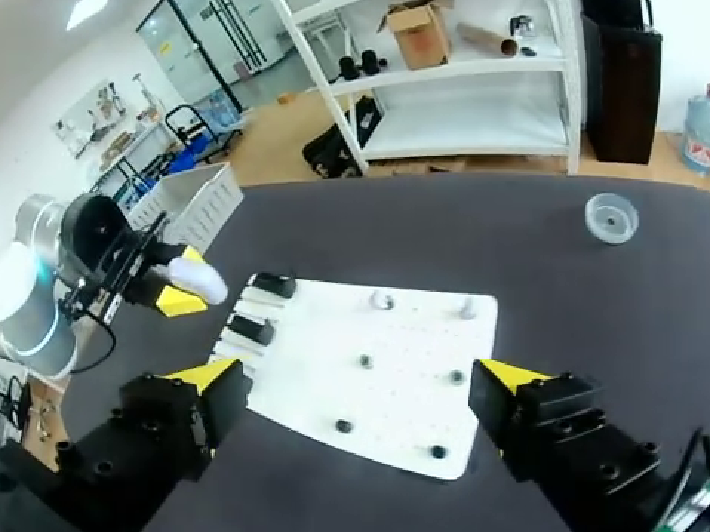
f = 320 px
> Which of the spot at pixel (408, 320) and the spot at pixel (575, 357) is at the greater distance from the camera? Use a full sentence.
Measured from the camera, the farther of the spot at pixel (408, 320) and the spot at pixel (575, 357) is the spot at pixel (408, 320).
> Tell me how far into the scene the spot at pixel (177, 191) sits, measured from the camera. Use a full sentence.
The range from the camera to the spot at pixel (177, 191) is 68.8 centimeters.
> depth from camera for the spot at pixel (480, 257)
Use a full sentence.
The spot at pixel (480, 257) sits 29.5 centimeters from the camera.
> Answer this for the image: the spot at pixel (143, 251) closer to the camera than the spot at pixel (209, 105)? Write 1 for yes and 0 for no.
1
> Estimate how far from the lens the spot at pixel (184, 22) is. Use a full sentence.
From the viewpoint of this photo, the spot at pixel (184, 22) is 264.9 centimeters away.
